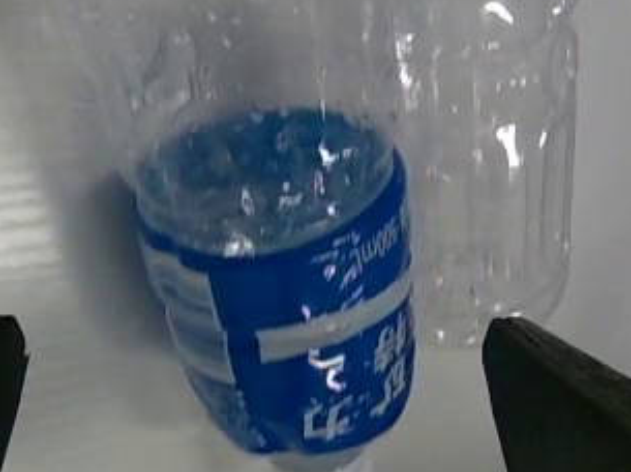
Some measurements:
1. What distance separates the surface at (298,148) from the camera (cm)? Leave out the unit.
18.3
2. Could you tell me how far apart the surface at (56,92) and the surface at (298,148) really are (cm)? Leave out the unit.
5.5
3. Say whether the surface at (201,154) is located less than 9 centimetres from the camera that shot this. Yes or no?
No
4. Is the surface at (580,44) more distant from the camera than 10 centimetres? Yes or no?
Yes
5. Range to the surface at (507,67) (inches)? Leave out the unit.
7.8
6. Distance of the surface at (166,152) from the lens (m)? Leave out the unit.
0.194
